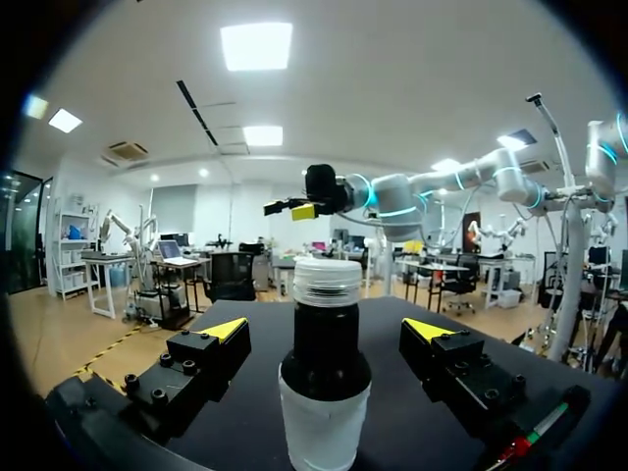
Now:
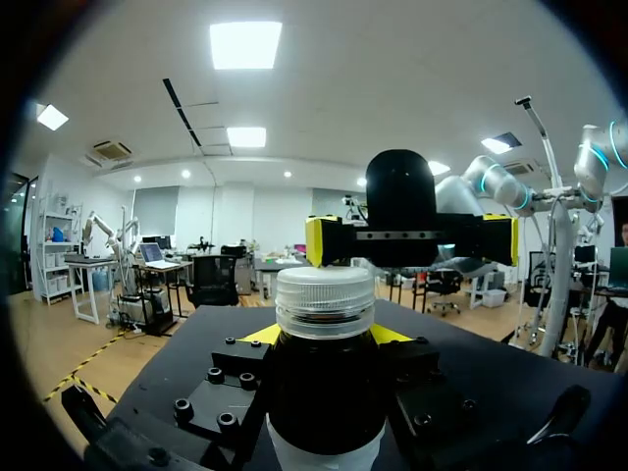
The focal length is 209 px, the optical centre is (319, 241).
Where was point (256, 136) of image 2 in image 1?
[273, 135]
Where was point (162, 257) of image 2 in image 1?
[180, 254]
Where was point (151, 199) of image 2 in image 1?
[169, 198]
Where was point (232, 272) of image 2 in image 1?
[249, 268]
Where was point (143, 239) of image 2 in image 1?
[161, 237]
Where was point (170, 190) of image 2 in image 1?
[187, 189]
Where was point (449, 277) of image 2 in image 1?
[465, 276]
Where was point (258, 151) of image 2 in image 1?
[275, 150]
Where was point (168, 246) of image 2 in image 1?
[186, 243]
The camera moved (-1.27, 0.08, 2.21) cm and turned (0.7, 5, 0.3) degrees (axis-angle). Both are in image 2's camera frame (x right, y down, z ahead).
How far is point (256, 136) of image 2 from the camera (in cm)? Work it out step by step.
In image 1: (273, 135)
Lens distortion: too large to triangulate
Estimated depth ≈ 212.9 cm
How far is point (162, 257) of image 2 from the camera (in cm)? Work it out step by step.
In image 1: (180, 254)
Lens distortion: too large to triangulate
Estimated depth ≈ 163.5 cm
